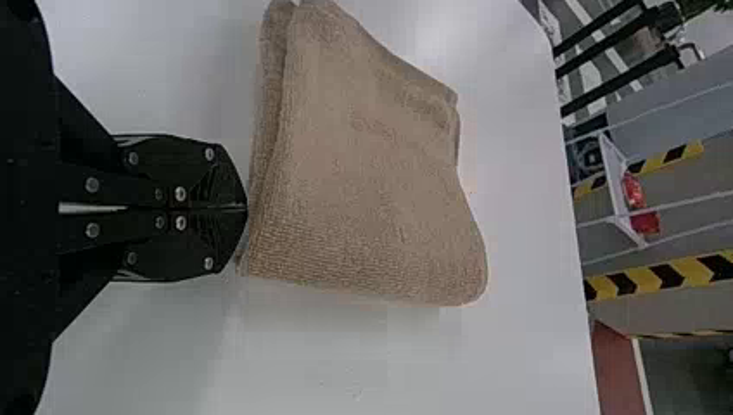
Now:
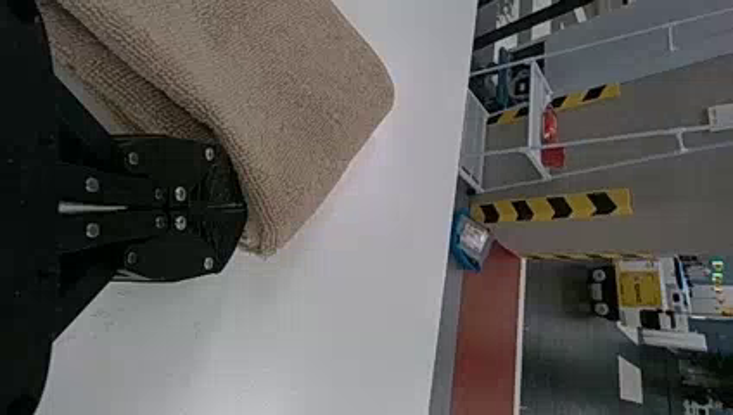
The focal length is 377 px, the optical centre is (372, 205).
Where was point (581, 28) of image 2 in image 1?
[641, 95]
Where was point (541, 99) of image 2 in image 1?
[617, 167]
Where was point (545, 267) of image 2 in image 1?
[664, 348]
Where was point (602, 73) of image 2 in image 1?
[672, 135]
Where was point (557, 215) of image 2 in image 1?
[666, 284]
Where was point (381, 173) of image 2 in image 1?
[522, 253]
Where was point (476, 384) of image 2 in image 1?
out of view
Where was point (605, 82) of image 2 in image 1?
[684, 142]
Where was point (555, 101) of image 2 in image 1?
[632, 167]
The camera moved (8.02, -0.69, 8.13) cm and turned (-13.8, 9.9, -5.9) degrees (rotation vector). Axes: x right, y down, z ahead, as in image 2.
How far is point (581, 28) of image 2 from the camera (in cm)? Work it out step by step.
In image 1: (641, 95)
Lens distortion: small
Without the rotation = (641, 95) rotated by (13.8, -9.9, 5.9) degrees = (585, 31)
Parallax in x = 585 − 581 = 4 px, too small to triangulate
Depth by eye ≈ 224.5 cm
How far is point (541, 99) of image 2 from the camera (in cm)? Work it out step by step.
In image 1: (617, 167)
Lens distortion: small
Without the rotation = (617, 167) rotated by (13.8, -9.9, 5.9) degrees = (548, 101)
Parallax in x = 548 − 541 = 7 px, too small to triangulate
Depth by eye ≈ 193.1 cm
